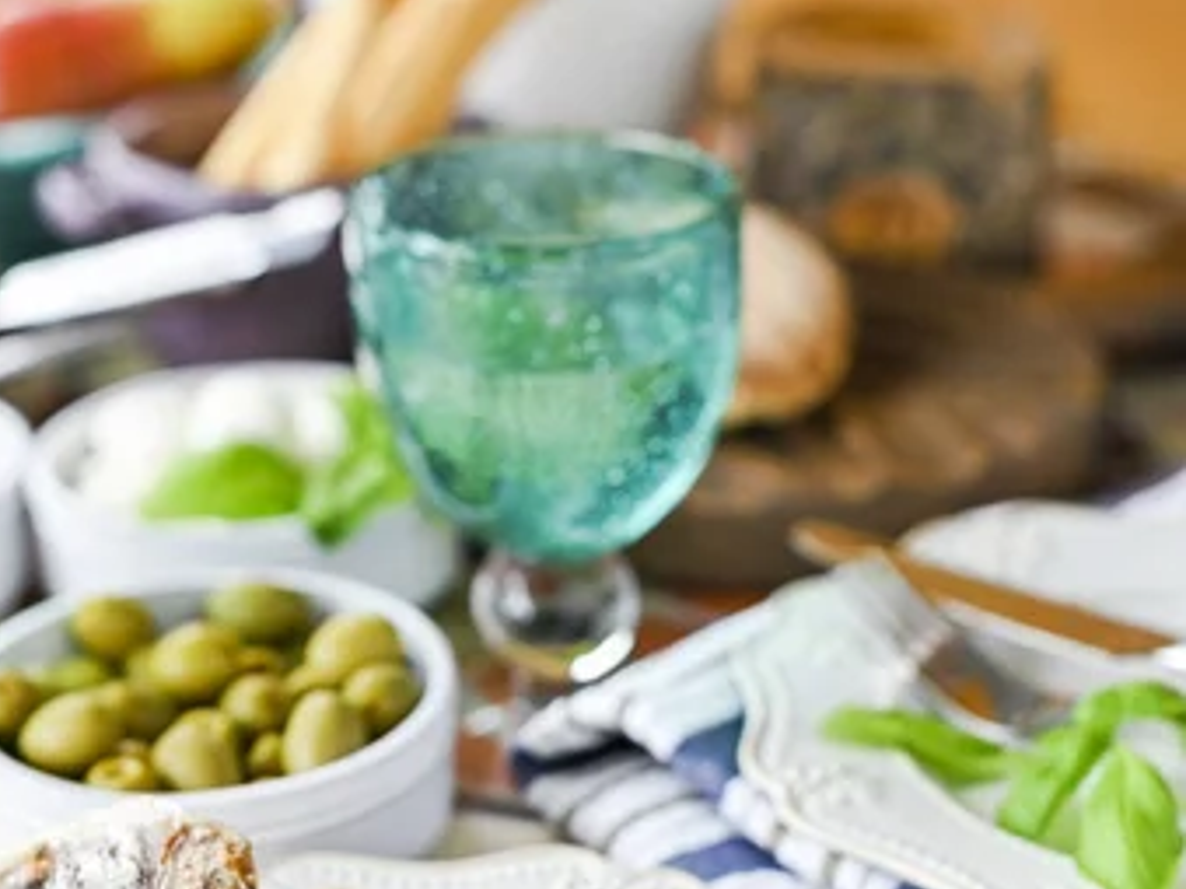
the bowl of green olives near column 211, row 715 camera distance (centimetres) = 97.2
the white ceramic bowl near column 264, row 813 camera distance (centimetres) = 94.0
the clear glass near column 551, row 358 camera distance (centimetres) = 100.3
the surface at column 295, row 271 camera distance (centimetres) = 116.5
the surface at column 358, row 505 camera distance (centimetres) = 107.9
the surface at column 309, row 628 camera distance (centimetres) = 102.6
